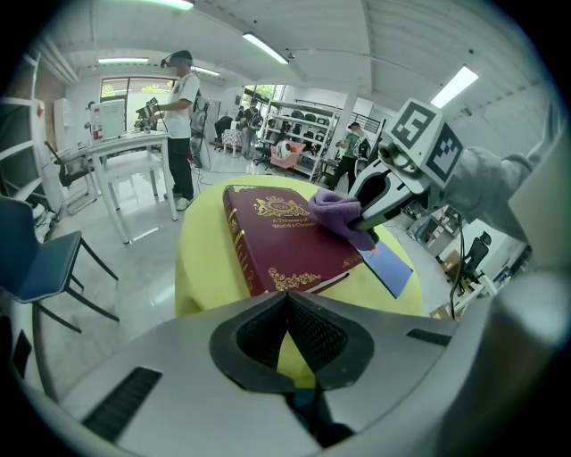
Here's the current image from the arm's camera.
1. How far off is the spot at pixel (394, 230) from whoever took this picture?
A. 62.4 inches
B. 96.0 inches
B.
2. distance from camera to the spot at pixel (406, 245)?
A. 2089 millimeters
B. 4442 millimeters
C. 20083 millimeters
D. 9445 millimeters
A.
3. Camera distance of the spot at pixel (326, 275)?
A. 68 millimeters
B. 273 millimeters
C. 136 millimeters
C.
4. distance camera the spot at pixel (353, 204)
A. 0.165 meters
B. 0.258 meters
A.
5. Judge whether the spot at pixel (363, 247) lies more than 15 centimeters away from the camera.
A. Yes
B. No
A.
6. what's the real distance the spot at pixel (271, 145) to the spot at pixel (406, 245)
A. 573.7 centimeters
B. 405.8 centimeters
B.
